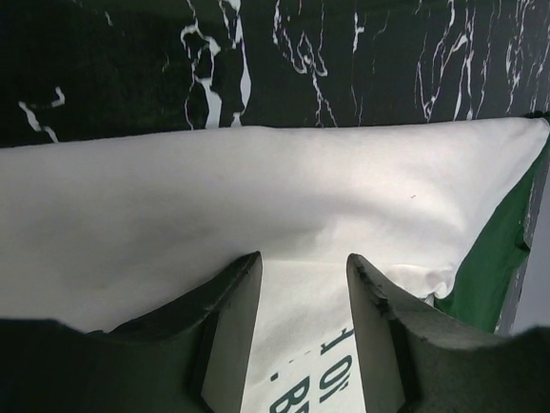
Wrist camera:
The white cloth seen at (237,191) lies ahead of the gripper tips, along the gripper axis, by 1.0 centimeters.
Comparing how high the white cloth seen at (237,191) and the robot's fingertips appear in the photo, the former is higher.
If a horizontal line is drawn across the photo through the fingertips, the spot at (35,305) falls below it.
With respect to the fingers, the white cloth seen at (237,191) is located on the left.
